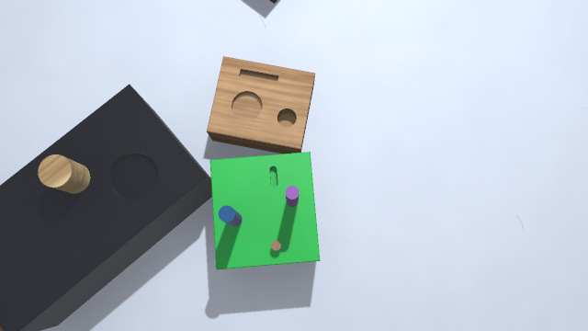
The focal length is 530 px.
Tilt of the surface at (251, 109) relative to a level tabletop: 0°
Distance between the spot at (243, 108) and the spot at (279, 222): 0.09 m
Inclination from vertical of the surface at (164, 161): 90°
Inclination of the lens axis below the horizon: 80°
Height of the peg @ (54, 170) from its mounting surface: 0.03 m
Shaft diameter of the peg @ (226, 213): 0.01 m
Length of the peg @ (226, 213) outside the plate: 0.04 m
